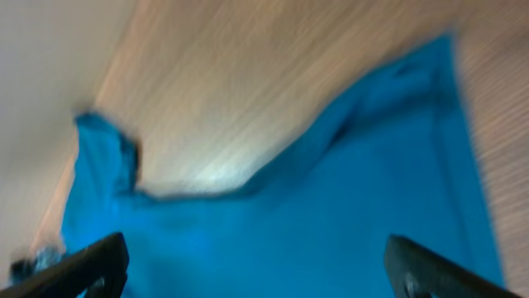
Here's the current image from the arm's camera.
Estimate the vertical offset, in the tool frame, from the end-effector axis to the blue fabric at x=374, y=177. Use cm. down: 4.1 cm
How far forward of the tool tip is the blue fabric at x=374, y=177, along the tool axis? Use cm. about 11.8 cm
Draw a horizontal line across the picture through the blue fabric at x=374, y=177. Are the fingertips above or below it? below
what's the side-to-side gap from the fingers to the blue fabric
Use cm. right: 9.1 cm
